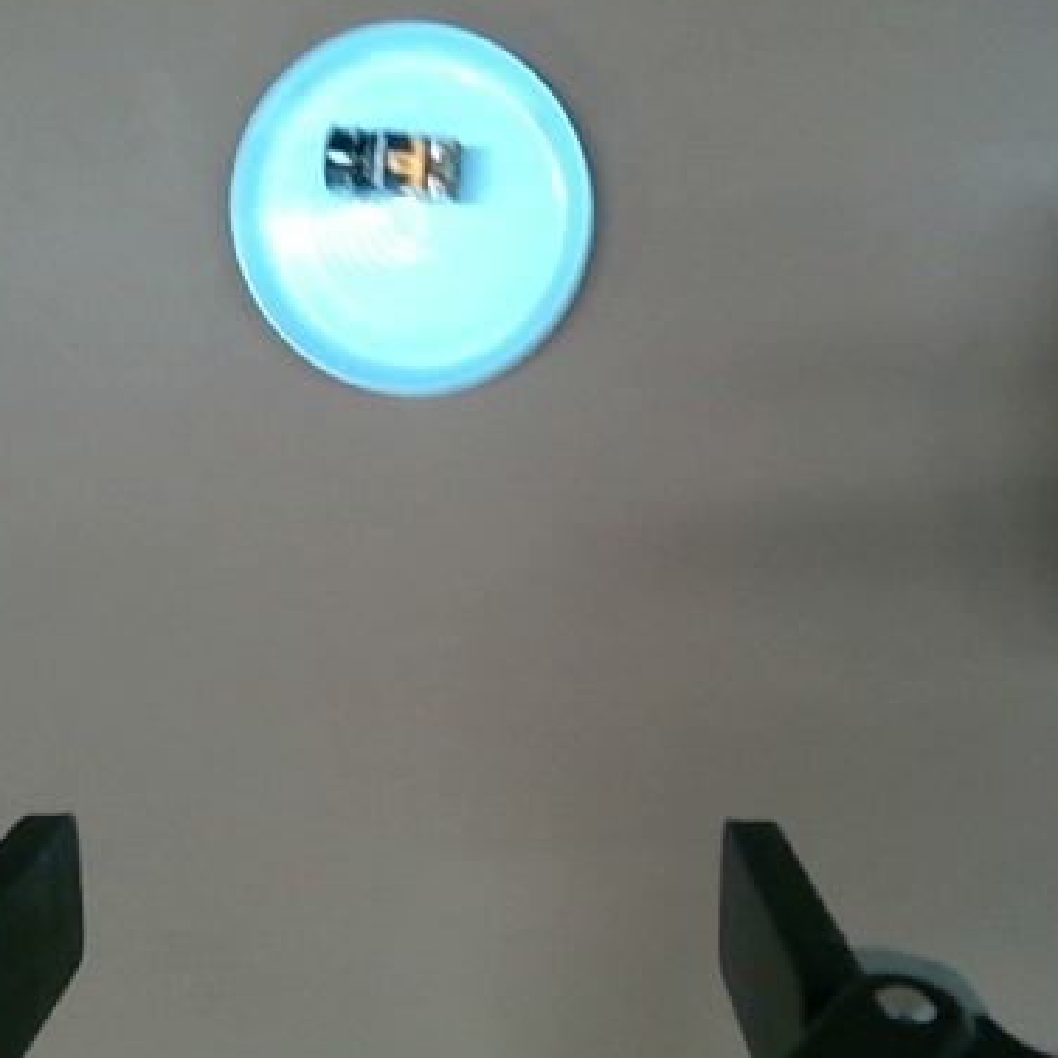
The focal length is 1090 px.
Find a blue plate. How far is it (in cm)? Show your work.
Position in the image: (400, 294)
Edge pixels: (412, 23), (412, 392)
Apparent size = 392 − 23 = 369 px
True size ≈ 18.7 cm
Distance = focal length × true size ÷ apparent size = 1090 × 18.7 ÷ 369 = 55.2 cm
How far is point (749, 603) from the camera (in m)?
0.595
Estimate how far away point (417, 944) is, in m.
0.647
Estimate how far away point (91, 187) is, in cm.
58.9
